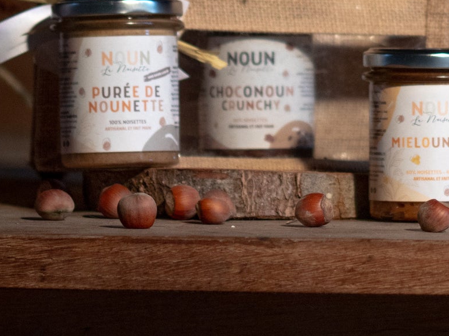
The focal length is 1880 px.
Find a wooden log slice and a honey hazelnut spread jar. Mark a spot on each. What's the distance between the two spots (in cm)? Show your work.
Wooden log slice: at (242, 189), depth ≈ 101.6 cm
Honey hazelnut spread jar: at (429, 130), depth ≈ 100.0 cm
Gap across the image ≈ 10.5 cm
Depth gap = 101.6 - 100.0 = 1.6 cm
Straight-line distance = √(gap across the image² + depth gap²) = √(10.5² + 1.6²) = 10.6 cm
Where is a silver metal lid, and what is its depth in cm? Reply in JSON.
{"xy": [430, 59], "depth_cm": 100.5}
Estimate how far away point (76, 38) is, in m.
1.027
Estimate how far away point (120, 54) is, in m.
1.019
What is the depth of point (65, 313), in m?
0.986
